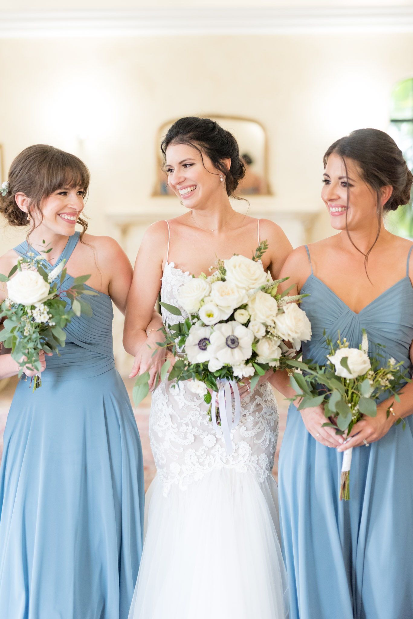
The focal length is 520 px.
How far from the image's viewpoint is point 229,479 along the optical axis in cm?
218

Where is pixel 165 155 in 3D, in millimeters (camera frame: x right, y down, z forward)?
(-181, -675, 2307)

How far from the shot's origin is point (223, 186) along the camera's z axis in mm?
2369

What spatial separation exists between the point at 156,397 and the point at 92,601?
2.76 feet

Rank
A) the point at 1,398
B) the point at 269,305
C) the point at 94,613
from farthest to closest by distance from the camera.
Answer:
the point at 1,398
the point at 94,613
the point at 269,305

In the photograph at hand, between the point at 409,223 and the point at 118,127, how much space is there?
4.64 meters

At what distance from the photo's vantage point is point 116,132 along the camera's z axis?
26.1 feet

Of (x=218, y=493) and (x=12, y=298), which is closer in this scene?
(x=12, y=298)

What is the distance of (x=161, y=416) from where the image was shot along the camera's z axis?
2.27 metres

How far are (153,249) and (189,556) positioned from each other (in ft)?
4.18

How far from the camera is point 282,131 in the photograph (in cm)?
791

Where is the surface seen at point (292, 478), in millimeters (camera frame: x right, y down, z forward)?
(324, 638, 1977)

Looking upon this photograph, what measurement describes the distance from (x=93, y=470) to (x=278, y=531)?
0.82 m

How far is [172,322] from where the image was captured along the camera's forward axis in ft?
7.36

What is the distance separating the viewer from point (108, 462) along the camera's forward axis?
2.15 m

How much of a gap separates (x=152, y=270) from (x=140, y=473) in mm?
891

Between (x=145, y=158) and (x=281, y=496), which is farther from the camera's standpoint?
(x=145, y=158)

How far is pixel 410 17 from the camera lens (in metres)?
7.56

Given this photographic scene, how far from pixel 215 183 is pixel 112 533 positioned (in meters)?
1.52

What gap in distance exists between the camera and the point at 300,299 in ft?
6.55

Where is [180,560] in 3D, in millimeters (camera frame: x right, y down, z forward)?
(-103, 1006, 2102)

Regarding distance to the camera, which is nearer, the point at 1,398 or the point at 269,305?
the point at 269,305

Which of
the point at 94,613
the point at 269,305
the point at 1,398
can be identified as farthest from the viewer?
the point at 1,398
